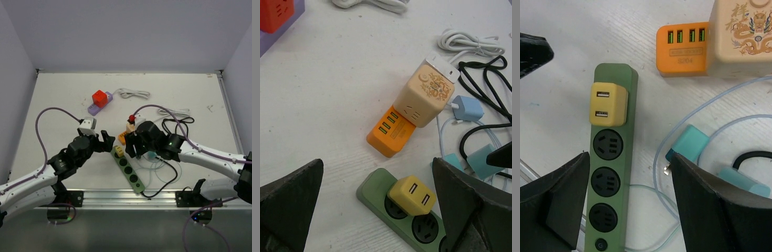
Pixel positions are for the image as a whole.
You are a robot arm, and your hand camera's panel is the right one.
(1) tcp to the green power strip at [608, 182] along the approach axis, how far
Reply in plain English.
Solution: In the gripper's forward direction, the gap from the tips to the green power strip at [608, 182] measures 0.03 metres.
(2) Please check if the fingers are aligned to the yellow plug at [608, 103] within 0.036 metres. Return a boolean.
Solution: True
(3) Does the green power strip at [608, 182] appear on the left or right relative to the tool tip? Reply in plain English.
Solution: With the gripper as reference, the green power strip at [608, 182] sits to the left.
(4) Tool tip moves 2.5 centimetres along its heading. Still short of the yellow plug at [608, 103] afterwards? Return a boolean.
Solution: True
